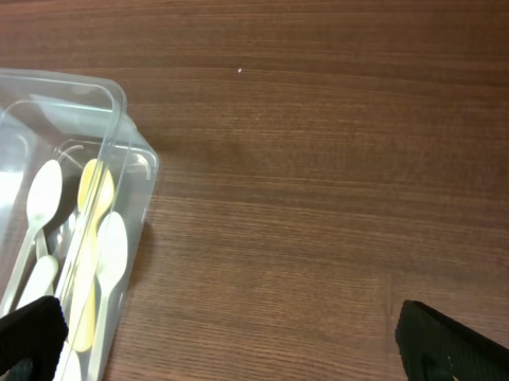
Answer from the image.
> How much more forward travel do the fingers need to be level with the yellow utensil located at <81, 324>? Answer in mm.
132 millimeters
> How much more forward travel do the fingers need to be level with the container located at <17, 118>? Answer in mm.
217 millimeters
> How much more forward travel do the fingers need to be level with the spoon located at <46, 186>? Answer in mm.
203 millimeters
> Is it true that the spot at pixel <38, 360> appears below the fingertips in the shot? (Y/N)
Y
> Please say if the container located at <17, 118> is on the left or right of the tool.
Left
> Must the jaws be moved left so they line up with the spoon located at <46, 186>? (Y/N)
Y
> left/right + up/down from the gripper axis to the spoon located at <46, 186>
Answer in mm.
164 millimeters to the left, 52 millimeters down
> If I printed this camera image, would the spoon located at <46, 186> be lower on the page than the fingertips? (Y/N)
N
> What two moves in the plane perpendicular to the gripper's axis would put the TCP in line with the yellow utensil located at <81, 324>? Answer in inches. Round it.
5 inches to the left, 6 inches down
